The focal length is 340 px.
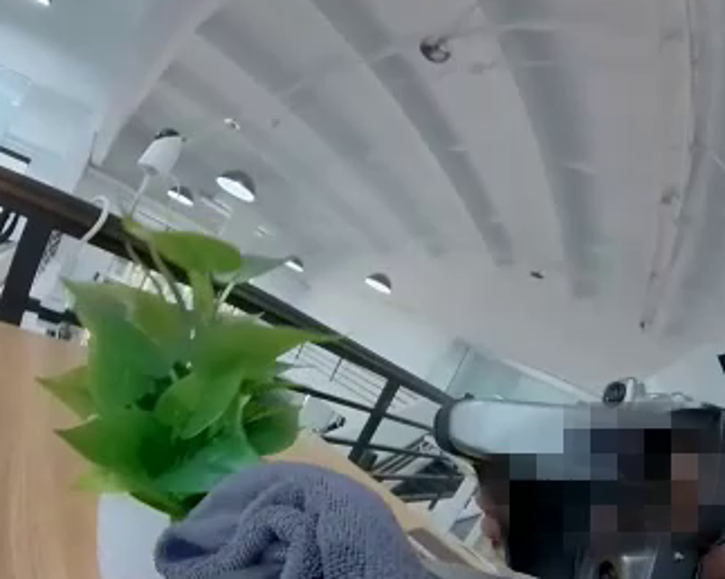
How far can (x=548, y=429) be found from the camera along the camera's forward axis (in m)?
0.100

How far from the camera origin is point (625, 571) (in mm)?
85

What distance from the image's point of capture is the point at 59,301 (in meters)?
0.601

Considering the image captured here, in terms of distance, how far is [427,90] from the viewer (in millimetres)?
3297

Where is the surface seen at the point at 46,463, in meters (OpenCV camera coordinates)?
(-0.297, 0.137, 0.212)

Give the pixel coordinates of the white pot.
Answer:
(129,541)

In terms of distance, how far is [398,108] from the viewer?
360.4 centimetres

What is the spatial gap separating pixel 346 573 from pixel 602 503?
0.099 metres

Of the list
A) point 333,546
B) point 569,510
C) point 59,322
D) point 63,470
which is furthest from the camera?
point 59,322

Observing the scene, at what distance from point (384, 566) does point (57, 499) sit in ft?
0.983

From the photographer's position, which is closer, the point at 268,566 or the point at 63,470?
the point at 268,566

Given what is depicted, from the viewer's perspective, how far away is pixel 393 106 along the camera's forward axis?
141.67 inches

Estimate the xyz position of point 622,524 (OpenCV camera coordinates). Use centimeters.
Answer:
(10.2, 8.0, 8.9)

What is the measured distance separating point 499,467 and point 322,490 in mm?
64

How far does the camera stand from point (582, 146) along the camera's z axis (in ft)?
9.674

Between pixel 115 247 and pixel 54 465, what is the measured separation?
1.863ft

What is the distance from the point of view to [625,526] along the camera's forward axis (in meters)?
0.089
